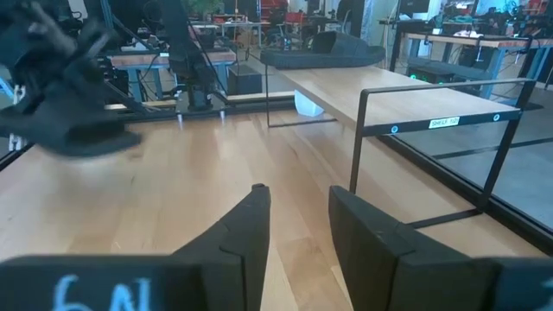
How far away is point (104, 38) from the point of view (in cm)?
40.8

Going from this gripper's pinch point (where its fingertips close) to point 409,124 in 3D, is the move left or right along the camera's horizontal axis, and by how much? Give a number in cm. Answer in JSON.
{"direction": "right", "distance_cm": 12.3}

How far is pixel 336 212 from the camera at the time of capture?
98 mm

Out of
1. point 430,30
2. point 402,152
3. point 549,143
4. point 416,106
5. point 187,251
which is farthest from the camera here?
point 430,30

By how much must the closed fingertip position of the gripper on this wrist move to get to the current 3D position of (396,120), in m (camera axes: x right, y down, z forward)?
(0.109, -0.054, 0.170)

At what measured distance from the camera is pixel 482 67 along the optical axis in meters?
3.237

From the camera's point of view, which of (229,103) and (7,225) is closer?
(7,225)

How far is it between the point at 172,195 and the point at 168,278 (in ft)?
1.385

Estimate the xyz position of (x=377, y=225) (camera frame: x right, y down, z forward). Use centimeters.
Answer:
(2.5, 1.8, 7.1)

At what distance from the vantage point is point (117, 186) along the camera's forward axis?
0.454 metres

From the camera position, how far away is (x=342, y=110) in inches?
12.24

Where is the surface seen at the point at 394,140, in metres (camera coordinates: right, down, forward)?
(0.236, -0.031, 0.559)

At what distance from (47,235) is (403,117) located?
44.9 centimetres

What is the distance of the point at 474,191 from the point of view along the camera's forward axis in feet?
1.296

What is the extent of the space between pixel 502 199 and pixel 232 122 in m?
0.556

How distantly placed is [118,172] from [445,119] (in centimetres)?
50.6

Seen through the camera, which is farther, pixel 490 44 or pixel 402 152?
pixel 490 44

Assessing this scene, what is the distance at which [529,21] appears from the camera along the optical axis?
10.125ft

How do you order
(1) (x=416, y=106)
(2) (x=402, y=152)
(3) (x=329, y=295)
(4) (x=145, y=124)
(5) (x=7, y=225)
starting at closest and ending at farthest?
(3) (x=329, y=295) < (1) (x=416, y=106) < (5) (x=7, y=225) < (2) (x=402, y=152) < (4) (x=145, y=124)

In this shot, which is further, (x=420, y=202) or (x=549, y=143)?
(x=549, y=143)

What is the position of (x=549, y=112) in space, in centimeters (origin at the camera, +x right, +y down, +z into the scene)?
(342.3, -53.9, 348.4)

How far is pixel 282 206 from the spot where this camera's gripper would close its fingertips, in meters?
0.297

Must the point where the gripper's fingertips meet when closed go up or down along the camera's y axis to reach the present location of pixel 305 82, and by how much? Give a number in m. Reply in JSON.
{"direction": "up", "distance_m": 0.136}

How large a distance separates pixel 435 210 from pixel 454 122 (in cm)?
14.9

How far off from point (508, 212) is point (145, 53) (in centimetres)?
211.6

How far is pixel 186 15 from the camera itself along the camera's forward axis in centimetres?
61.6

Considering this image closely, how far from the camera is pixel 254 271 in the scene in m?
0.070
